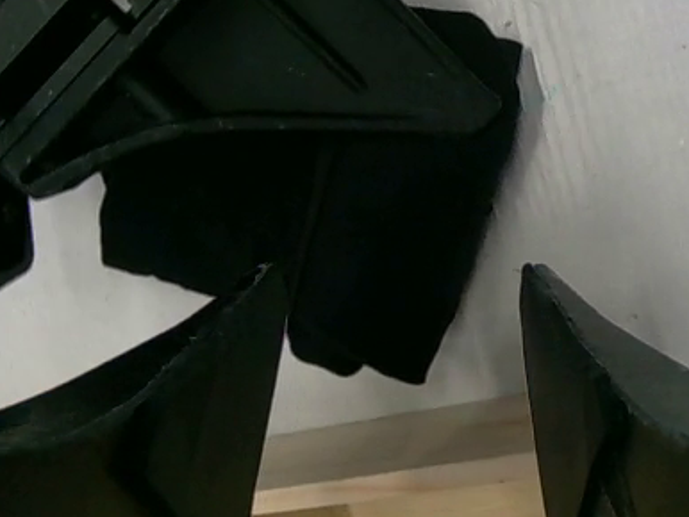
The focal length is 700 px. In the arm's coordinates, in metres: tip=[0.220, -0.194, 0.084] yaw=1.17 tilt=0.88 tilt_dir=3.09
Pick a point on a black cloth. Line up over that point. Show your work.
Black cloth: pixel (375, 218)
Where the gripper would land: (504, 233)
Error right in the image ≈ -0.036 m
Error up in the image ≈ 0.004 m
Image right, in the arm's axes = (cos(yaw), sin(yaw)) = (cos(1.17), sin(1.17)) = (0.390, 0.921)
Image up, in the arm's axes = (-sin(yaw), cos(yaw)) = (-0.921, 0.390)
Move = error right * image right + error up * image up = -0.036 * (0.390, 0.921) + 0.004 * (-0.921, 0.390) = (-0.018, -0.032) m
Goal = tip + move = (0.220, -0.194) + (-0.018, -0.032) = (0.202, -0.226) m
Distance to move = sqrt((-0.018)^2 + (-0.032)^2) = 0.037 m
Already lined up (within 0.02 m)? 0.037 >= 0.02, so no
